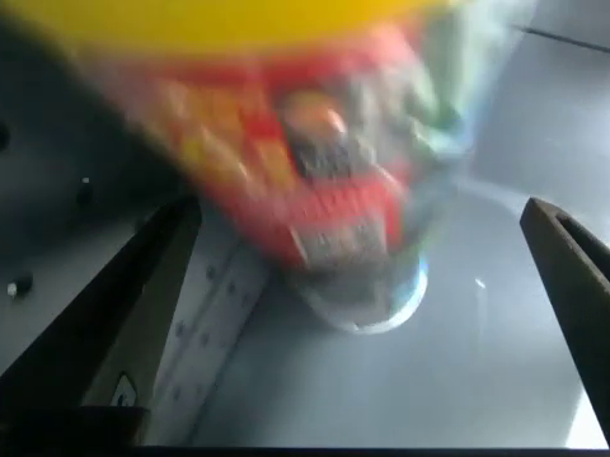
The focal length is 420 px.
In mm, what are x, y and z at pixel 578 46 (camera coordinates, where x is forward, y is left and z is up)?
(253, -175, 116)

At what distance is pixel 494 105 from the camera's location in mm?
243

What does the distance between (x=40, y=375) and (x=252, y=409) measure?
149 mm

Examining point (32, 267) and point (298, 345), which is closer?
point (32, 267)

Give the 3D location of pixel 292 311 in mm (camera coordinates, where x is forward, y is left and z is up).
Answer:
(218, 6, -44)

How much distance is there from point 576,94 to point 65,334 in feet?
0.926

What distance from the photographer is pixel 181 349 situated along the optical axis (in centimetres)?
17.5

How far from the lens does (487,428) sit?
186mm

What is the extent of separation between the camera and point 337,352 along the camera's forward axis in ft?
0.682

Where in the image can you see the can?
[328,191]

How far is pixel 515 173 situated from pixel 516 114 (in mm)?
40

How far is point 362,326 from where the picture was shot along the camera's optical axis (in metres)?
0.207

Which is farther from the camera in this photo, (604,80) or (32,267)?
(604,80)

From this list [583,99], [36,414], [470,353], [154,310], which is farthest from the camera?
[583,99]

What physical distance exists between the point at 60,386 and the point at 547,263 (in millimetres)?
112

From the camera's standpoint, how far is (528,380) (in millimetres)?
190

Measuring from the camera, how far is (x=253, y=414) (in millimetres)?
203

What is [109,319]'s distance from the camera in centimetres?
8.3
